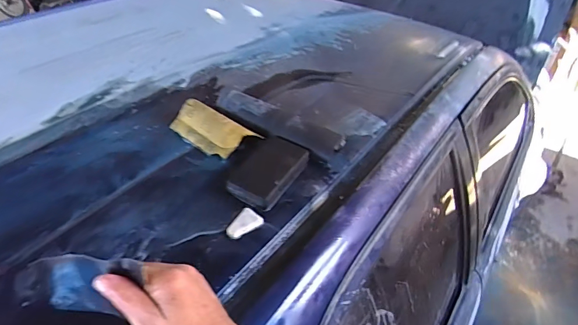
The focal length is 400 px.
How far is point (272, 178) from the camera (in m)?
0.605
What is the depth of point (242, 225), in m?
0.537
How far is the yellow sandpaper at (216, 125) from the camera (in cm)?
67.2
